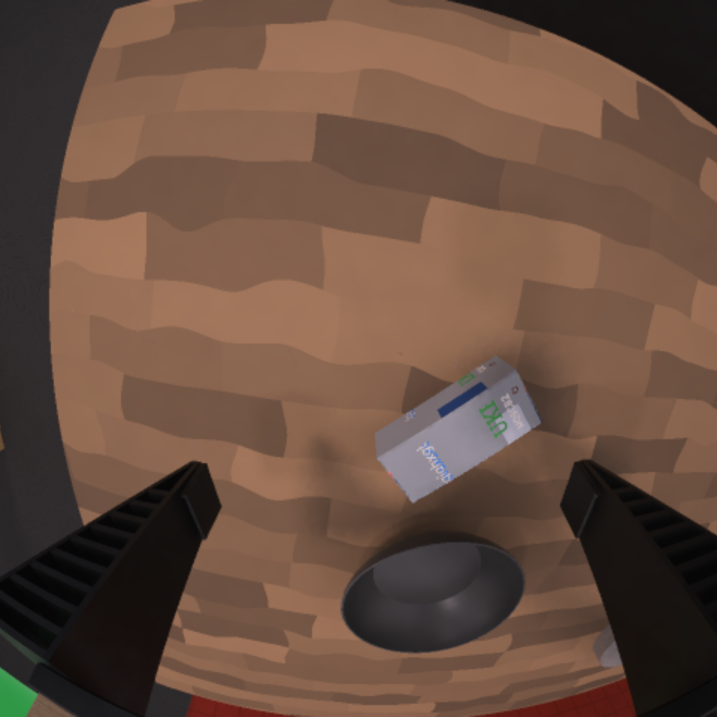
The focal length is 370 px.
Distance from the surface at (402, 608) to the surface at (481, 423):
0.131 m
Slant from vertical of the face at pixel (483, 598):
37 degrees
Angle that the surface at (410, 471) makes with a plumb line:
90 degrees
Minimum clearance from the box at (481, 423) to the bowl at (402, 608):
0.020 m
